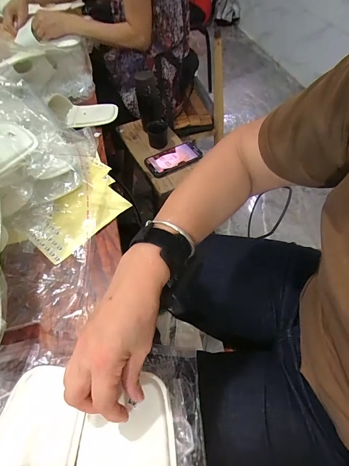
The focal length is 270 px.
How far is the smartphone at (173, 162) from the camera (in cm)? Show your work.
Edges: (149, 170), (198, 148)
Physical size across the line of sight ≈ 15.8 cm
Size in pixels = sqrt((198 - 149)^2 + (170 - 148)^2) = 54 px
Distance = focal length * physical size / size in pixels = 270 * 15.8 / 54 = 79.0 cm
